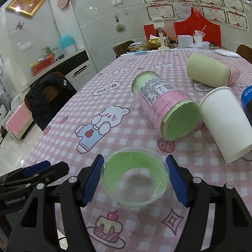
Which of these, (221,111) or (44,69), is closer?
(221,111)

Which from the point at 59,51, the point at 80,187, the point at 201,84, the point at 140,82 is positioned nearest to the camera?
the point at 80,187

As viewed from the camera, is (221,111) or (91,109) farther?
(91,109)

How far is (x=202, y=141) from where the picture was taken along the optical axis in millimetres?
152

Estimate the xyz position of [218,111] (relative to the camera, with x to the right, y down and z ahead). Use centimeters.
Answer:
(11.4, -1.8, 11.5)

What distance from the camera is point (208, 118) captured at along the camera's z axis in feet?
0.433

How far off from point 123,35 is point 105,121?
1223 millimetres

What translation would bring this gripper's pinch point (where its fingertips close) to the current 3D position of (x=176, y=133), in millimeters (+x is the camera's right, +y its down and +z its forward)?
(60, -26, 27)

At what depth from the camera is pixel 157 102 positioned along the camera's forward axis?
148mm

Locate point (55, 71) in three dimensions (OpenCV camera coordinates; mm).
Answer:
(-697, -527, 926)

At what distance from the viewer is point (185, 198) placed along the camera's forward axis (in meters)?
0.059

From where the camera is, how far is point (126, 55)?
684 millimetres

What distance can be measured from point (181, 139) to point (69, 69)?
1.318m

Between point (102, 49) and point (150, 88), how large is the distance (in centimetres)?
138.6

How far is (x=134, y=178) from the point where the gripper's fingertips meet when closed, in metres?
0.037

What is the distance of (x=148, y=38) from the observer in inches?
33.00

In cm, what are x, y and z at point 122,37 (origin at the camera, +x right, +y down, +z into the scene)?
(-5.6, -95.4, 103.2)

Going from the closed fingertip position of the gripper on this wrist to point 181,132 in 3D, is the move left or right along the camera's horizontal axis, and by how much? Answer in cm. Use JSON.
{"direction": "right", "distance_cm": 6.7}

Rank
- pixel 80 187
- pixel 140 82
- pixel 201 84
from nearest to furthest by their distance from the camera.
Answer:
1. pixel 80 187
2. pixel 140 82
3. pixel 201 84

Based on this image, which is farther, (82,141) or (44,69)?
(44,69)

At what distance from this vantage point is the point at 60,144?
0.782 feet

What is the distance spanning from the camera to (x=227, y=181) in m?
0.099

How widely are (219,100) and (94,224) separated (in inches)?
8.93

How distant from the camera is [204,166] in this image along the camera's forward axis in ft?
0.413

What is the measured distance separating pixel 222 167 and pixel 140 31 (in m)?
1.300

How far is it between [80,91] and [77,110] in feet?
0.430

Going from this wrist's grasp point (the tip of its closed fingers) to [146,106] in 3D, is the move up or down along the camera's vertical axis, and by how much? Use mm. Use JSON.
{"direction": "up", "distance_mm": 66}
